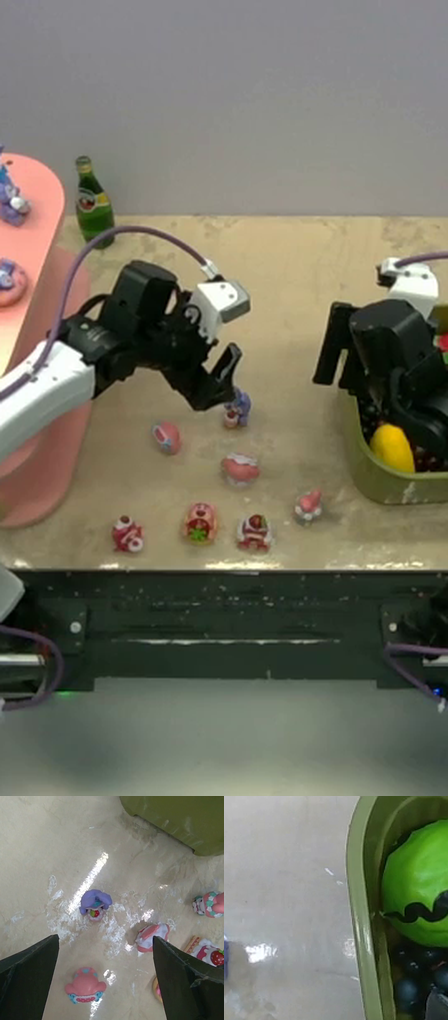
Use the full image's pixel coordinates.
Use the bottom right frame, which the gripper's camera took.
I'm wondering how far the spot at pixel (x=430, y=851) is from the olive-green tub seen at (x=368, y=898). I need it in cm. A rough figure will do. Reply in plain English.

The estimated distance from the spot at pixel (x=430, y=851) to the olive-green tub seen at (x=368, y=898) is 5 cm.

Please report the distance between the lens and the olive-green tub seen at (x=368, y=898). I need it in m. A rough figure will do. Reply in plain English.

From the viewpoint of this photo, the olive-green tub seen at (x=368, y=898) is 0.23 m away.

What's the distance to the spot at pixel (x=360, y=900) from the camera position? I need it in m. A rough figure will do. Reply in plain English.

The distance between the lens and the spot at pixel (x=360, y=900) is 0.22 m.

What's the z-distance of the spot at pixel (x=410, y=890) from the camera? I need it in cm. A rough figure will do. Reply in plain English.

The spot at pixel (x=410, y=890) appears at a camera distance of 26 cm.

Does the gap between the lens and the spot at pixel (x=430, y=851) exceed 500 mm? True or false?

false

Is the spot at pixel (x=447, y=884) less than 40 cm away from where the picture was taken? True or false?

true

